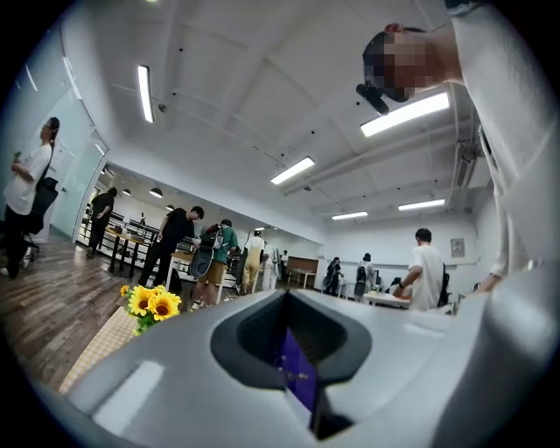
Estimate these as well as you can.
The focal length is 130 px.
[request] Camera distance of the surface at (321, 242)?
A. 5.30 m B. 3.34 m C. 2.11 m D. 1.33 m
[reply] A
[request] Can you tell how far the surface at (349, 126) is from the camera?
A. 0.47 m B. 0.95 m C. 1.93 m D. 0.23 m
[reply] C
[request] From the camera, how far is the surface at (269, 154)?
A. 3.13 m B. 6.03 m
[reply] A
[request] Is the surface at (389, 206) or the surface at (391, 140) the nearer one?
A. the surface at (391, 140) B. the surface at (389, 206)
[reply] A
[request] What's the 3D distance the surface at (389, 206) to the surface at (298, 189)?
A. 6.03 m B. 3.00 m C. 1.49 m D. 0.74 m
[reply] B
